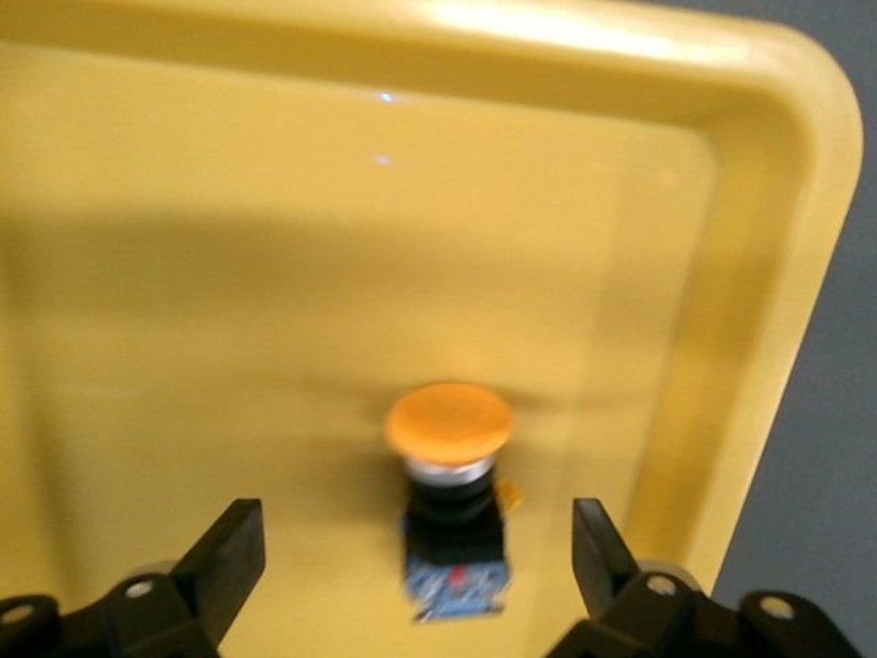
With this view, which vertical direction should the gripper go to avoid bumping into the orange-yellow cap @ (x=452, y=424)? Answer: down
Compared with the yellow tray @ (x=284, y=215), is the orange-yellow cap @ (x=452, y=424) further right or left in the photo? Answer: right
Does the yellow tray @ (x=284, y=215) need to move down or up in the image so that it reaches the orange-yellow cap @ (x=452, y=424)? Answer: down
